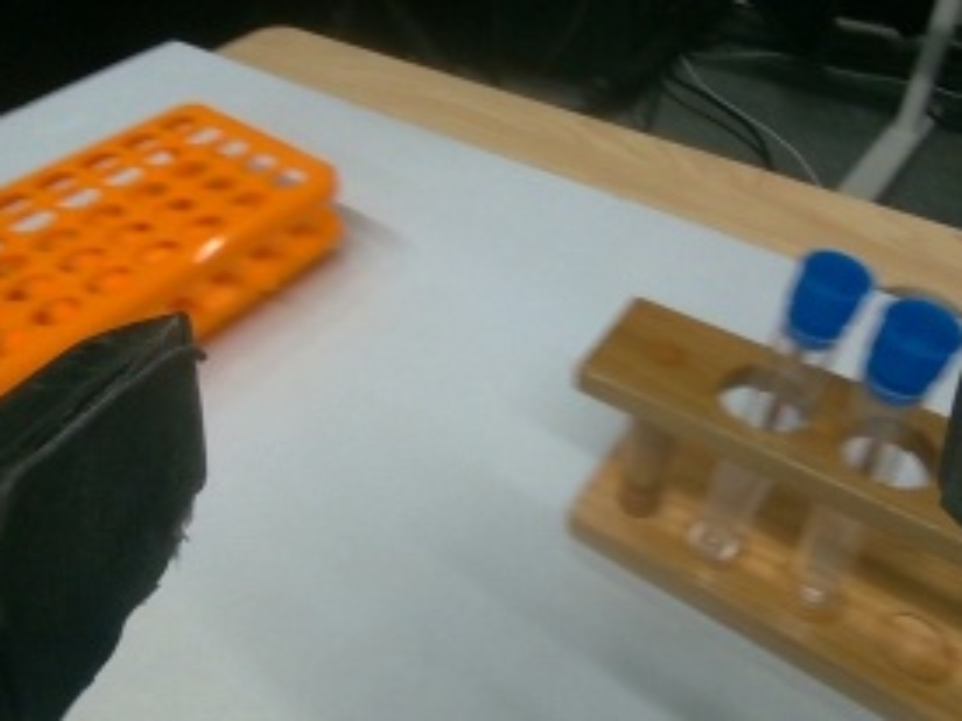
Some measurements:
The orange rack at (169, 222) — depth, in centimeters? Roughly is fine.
33cm
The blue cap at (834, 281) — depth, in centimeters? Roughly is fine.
16cm
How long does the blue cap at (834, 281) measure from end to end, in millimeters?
22mm
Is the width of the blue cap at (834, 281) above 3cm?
no
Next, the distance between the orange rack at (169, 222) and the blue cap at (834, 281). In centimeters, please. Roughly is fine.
27cm
